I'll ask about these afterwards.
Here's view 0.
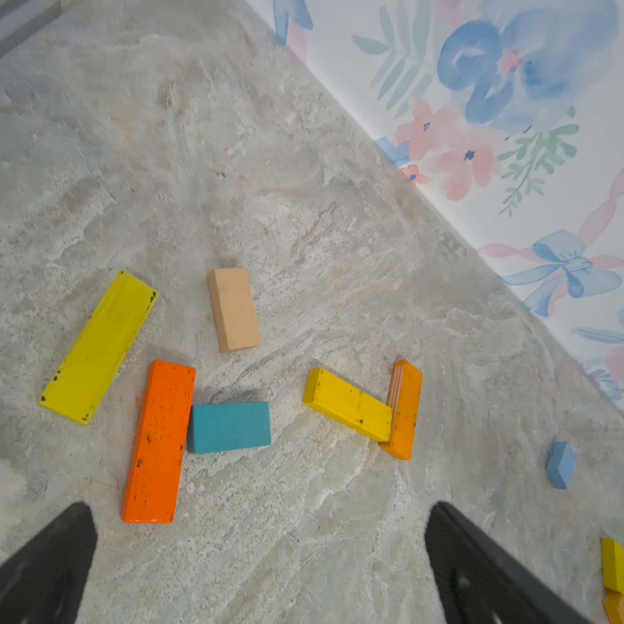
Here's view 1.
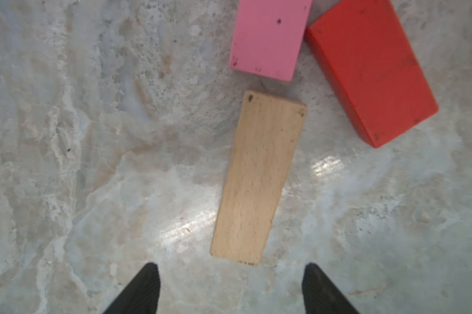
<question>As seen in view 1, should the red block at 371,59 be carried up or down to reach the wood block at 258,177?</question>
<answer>down</answer>
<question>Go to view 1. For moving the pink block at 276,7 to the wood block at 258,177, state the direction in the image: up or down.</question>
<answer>down</answer>
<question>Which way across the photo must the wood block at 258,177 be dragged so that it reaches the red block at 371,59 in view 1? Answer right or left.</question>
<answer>right</answer>
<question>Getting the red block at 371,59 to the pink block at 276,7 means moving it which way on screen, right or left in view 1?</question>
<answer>left</answer>
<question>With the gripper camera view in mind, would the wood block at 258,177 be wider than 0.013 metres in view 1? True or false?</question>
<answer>True.</answer>
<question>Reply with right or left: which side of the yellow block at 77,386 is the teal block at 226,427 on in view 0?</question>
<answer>right</answer>
